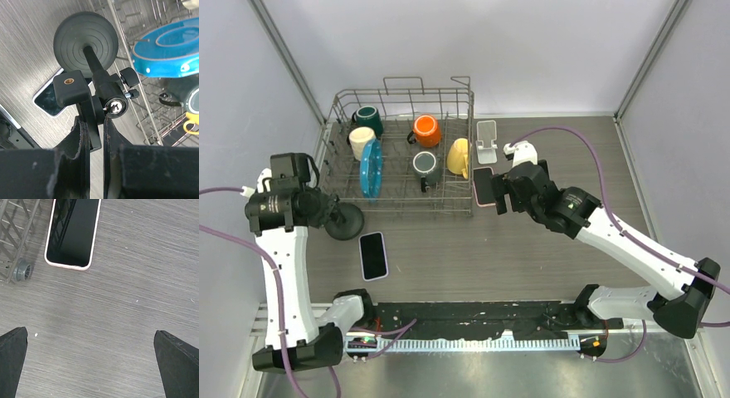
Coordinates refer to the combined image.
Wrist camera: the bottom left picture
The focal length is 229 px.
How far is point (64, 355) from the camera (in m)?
0.365
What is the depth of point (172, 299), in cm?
38.4
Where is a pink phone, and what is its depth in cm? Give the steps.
Location: (73, 220)
Edges: (50, 219), (96, 226)
Span in the image = sqrt((96 - 50)^2 + (226 - 219)^2) = 47 px
Actual span: about 7.5 cm
Depth = focal length * actual span / span in the image = 229 * 7.5 / 47 = 36.5 cm
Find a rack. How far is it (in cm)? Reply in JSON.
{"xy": [22, 272], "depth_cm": 32.9}
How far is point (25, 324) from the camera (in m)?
0.363
